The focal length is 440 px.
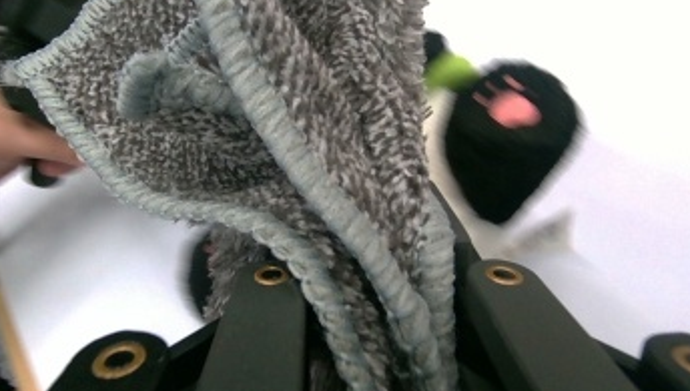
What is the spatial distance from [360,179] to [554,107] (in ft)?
0.38

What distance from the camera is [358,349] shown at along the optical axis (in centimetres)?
7.2

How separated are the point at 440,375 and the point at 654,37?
29.0 cm

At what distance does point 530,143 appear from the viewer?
16.1 centimetres

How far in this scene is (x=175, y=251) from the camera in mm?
308

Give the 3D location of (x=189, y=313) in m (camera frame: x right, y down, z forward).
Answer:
(-0.101, 0.076, 0.280)

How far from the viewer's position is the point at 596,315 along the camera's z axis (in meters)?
0.21

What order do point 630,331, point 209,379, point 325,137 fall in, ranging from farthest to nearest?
point 630,331 > point 325,137 > point 209,379

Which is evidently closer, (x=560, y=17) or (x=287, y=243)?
(x=287, y=243)

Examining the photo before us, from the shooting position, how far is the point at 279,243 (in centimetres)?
7.7

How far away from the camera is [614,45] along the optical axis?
274mm

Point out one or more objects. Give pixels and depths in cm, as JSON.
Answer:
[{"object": "pink paw", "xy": [514, 109], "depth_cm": 16.5}, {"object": "bunched cloth", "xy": [303, 121], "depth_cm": 7.4}]

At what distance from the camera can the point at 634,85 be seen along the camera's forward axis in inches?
10.15

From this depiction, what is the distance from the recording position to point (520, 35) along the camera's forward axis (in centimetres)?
30.0

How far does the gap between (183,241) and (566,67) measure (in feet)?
0.93

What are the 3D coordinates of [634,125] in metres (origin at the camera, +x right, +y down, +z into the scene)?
(0.161, -0.039, 0.247)

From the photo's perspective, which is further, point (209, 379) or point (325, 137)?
point (325, 137)

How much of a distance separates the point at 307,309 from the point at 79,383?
32mm
